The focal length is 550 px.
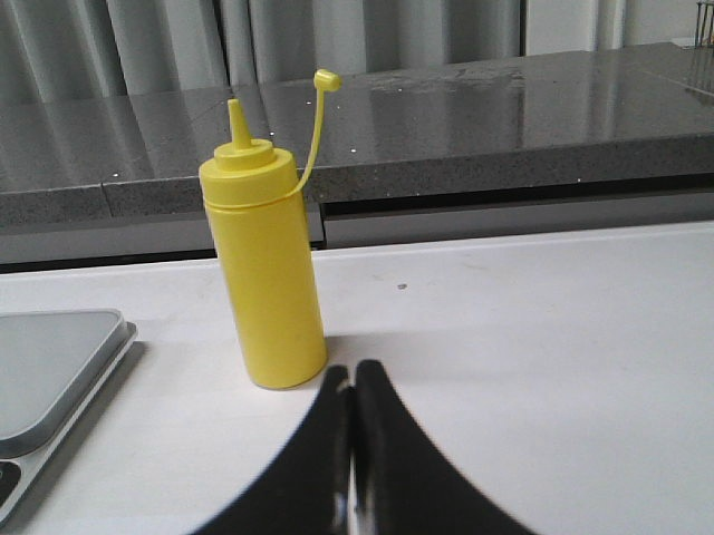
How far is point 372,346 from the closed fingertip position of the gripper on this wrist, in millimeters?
332

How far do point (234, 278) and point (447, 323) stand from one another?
0.627ft

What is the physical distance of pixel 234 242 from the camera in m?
0.348

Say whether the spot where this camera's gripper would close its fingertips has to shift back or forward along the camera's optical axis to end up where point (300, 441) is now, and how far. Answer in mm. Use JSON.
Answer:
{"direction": "back", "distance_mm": 34}

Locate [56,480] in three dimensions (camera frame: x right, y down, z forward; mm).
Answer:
(-186, 141, 346)

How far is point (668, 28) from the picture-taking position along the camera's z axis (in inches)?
41.59

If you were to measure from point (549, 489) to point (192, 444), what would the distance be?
0.735 feet

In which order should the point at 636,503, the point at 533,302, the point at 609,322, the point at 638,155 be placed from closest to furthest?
the point at 636,503 → the point at 609,322 → the point at 533,302 → the point at 638,155

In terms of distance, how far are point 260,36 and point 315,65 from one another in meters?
0.137

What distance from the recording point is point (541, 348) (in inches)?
16.58

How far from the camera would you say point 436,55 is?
3.692 feet

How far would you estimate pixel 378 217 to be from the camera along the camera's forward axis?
0.603 metres

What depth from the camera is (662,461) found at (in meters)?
0.316

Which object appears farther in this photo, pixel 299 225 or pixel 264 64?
pixel 264 64

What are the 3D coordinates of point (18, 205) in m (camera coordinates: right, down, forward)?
(-0.361, -0.053, 0.597)

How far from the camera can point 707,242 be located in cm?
54.1

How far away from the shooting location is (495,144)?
57.7 centimetres

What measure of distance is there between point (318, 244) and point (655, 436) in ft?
1.275

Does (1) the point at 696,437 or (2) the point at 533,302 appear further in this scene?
(2) the point at 533,302

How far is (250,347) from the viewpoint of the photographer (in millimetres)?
393

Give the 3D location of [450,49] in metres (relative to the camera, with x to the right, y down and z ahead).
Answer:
(0.196, -0.415, 1.117)

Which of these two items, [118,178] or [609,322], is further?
[118,178]

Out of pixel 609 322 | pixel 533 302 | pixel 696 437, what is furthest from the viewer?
pixel 533 302

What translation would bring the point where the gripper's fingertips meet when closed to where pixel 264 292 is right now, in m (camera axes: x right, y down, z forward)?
(-0.062, -0.007, 0.249)

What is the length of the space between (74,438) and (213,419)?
0.094 metres

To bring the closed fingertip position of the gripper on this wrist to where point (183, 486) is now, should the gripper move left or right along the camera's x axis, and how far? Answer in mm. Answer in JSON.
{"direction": "left", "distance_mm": 106}

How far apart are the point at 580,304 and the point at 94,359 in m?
0.389
